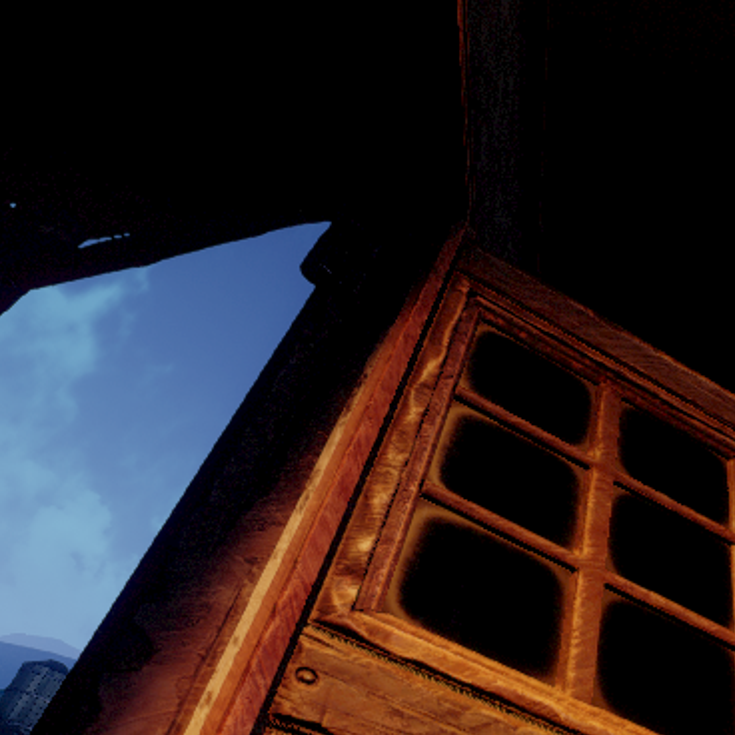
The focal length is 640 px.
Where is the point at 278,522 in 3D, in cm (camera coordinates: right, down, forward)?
(-16, 28, 114)

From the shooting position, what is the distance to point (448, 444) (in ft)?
6.99

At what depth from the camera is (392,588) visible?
4.95ft

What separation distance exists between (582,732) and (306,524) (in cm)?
64

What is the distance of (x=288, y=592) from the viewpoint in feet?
3.35

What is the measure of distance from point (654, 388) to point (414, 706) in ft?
3.90

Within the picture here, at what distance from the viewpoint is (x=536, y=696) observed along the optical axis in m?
1.07

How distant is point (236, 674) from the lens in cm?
92

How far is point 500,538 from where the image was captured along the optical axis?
1.32 metres

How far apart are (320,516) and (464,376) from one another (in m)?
1.04

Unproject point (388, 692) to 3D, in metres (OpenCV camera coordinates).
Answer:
(0.03, 0.54, 1.01)

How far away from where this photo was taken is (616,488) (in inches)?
60.5

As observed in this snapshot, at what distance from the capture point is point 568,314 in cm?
184

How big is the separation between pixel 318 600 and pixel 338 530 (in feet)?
0.43

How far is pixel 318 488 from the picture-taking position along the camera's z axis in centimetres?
117

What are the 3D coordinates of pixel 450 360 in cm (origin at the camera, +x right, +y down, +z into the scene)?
(21, -1, 157)
